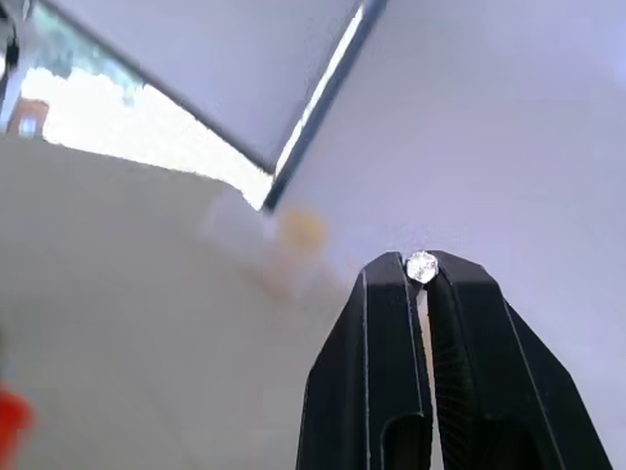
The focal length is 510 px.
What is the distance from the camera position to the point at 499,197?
2.689 feet

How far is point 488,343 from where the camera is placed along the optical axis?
0.219 ft

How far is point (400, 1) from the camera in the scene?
2.801 feet

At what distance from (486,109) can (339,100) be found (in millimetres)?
263

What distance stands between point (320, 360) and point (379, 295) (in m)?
0.013

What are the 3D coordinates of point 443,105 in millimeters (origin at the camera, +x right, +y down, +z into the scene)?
(219, -217, 846)

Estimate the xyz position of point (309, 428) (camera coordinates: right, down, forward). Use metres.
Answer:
(0.000, 0.024, 0.061)

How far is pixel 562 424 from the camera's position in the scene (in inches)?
2.30

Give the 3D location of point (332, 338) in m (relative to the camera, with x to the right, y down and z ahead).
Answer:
(0.003, 0.015, 0.073)

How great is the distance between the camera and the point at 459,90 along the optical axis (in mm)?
834

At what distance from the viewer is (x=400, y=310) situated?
73mm

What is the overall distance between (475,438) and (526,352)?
0.54 inches

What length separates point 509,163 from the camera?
2.651 ft

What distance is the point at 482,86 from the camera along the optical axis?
2.684 ft

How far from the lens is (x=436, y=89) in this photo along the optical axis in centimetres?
85.1
